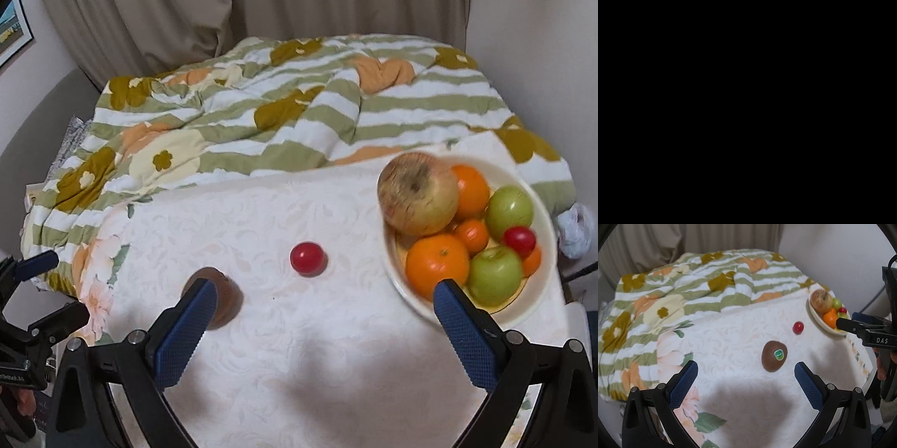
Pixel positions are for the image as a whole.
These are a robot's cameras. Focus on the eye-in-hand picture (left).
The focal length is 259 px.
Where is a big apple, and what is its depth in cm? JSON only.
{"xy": [418, 193], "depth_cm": 19.0}
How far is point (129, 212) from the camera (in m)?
0.33
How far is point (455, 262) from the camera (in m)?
0.18
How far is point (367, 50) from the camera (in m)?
0.86
